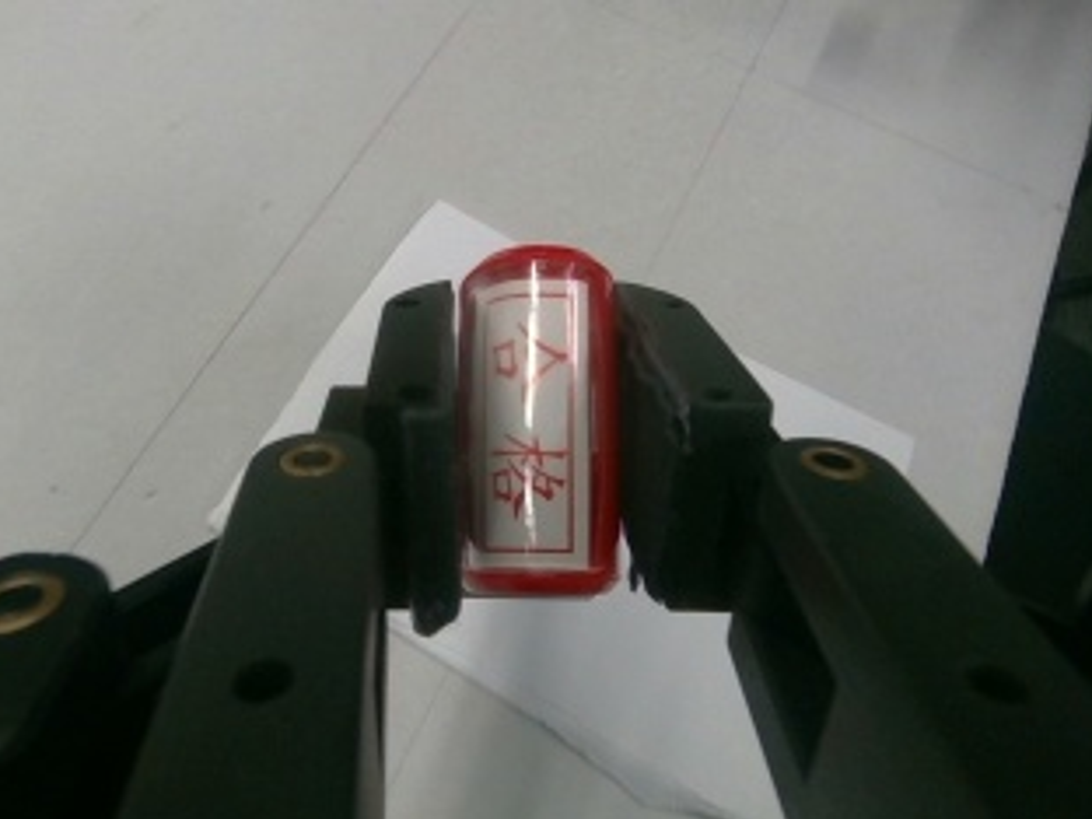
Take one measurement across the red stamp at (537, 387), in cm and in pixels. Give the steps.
Physical span ≈ 4.8 cm
Opposite edges: (537, 246), (537, 596)
Span in the image = 596 − 246 = 350 px
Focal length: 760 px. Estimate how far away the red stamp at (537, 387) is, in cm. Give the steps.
Distance = focal length × physical span / span in the image = 760 × 4.8 / 350 = 10.4 cm
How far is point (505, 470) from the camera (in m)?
0.102
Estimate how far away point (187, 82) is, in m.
0.231
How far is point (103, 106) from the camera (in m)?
0.226
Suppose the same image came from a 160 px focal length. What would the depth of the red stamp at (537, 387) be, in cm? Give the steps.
Distance = focal length × physical span / span in the image = 160 × 4.8 / 350 = 2.2 cm
